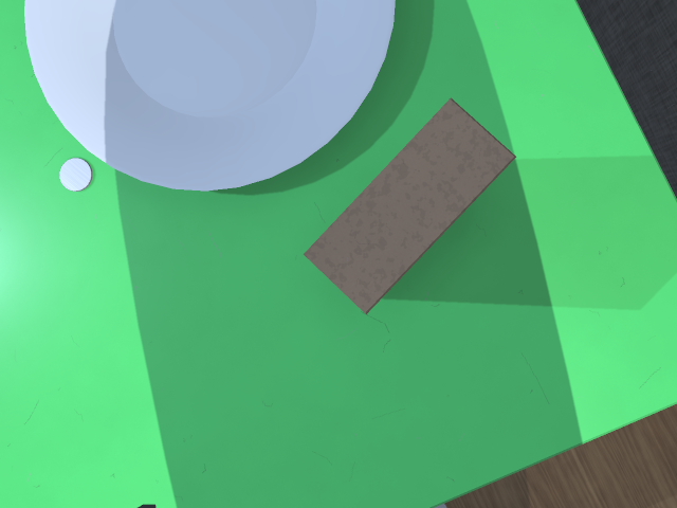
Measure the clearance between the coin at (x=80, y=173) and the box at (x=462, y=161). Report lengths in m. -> 0.17 metres
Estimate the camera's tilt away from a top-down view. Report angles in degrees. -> 5 degrees
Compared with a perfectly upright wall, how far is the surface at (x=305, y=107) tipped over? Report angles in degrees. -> 69 degrees
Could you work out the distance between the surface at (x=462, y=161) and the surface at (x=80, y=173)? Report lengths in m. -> 0.27 metres
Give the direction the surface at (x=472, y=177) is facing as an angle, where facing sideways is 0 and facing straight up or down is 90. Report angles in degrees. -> 90 degrees
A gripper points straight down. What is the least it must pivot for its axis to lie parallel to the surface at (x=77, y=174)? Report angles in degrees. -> 90 degrees
